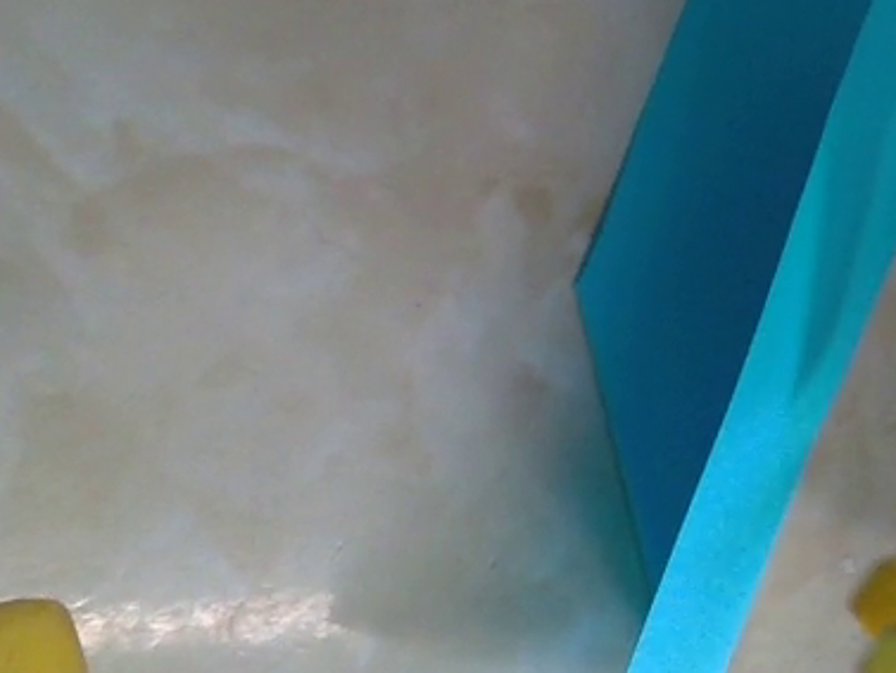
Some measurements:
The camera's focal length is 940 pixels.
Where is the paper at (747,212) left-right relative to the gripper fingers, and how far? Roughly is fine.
4 cm to the right

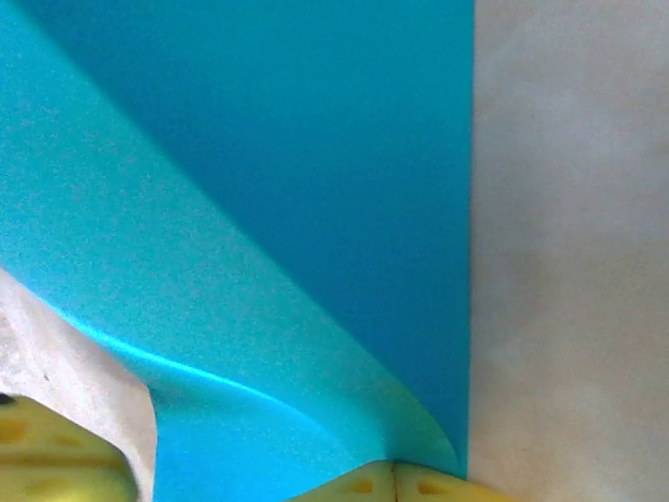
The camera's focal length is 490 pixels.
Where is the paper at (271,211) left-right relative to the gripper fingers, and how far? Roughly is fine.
2 cm to the left

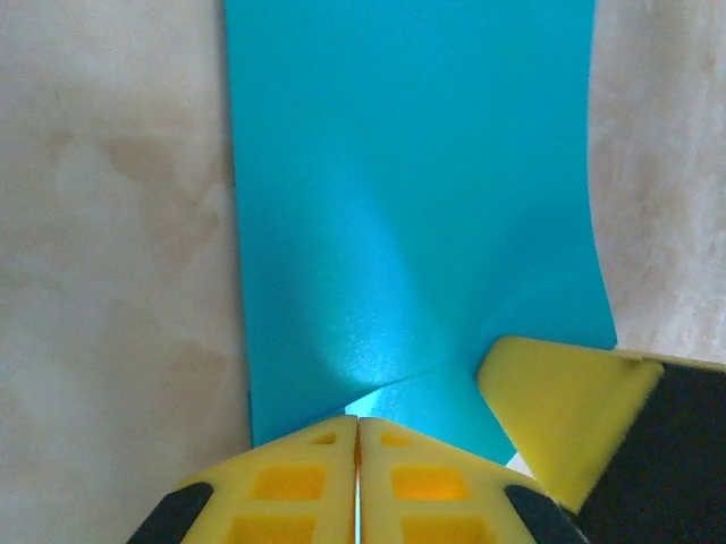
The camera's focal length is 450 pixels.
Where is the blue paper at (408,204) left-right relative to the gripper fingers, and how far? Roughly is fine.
1 cm to the right

